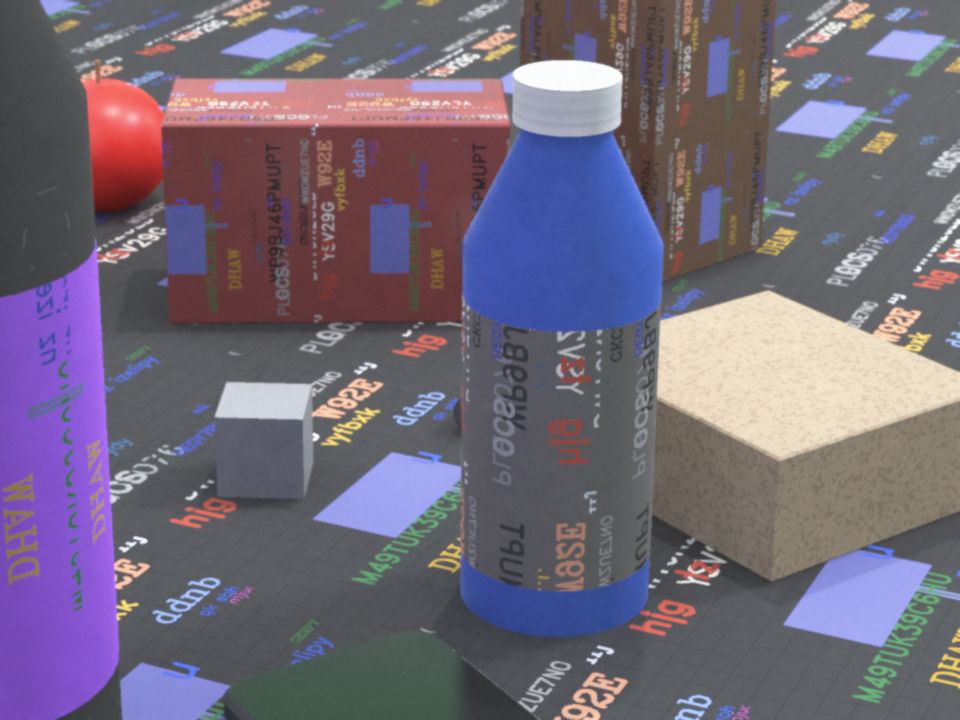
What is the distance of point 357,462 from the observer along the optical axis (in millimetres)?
789

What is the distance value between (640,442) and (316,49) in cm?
65.0

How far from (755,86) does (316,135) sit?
193mm

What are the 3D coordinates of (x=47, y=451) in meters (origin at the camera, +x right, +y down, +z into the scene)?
(-0.099, 0.021, 0.536)

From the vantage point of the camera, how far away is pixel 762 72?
0.954 metres

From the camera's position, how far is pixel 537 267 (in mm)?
639

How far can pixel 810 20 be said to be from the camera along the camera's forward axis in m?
1.346

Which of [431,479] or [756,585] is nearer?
[756,585]

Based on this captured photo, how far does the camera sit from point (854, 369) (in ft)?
2.494

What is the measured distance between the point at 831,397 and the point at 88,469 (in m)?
0.278

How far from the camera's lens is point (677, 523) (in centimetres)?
74.4

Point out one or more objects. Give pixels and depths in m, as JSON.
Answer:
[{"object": "box", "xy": [798, 435], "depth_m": 0.712}]

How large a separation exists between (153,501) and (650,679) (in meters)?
0.190

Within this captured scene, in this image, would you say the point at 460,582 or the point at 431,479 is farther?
the point at 431,479

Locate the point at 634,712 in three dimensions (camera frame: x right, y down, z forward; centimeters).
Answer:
(4.3, 9.7, 64.3)

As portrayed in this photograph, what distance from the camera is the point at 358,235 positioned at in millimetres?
891

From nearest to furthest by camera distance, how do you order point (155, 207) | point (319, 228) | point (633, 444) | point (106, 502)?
point (106, 502)
point (633, 444)
point (319, 228)
point (155, 207)

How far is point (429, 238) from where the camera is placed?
35.16 inches
